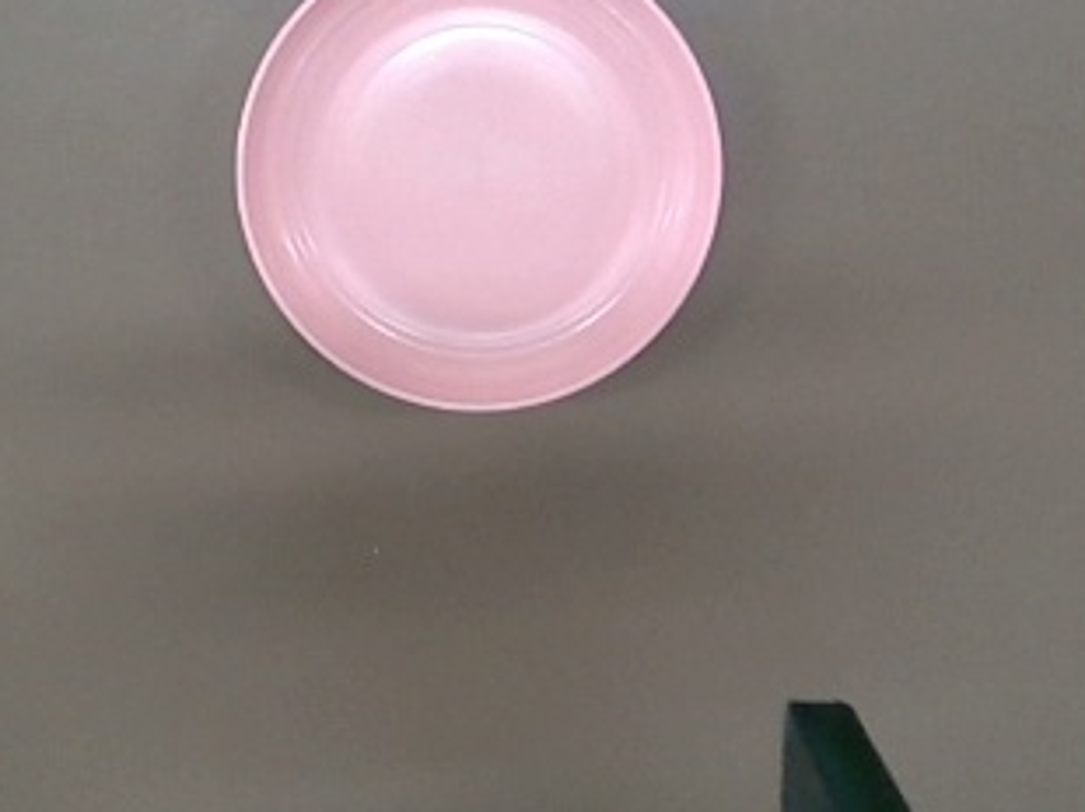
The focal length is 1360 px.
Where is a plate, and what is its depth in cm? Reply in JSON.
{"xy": [481, 120], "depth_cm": 56.8}
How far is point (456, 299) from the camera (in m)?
0.575
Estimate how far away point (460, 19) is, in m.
0.560
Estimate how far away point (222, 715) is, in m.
0.609
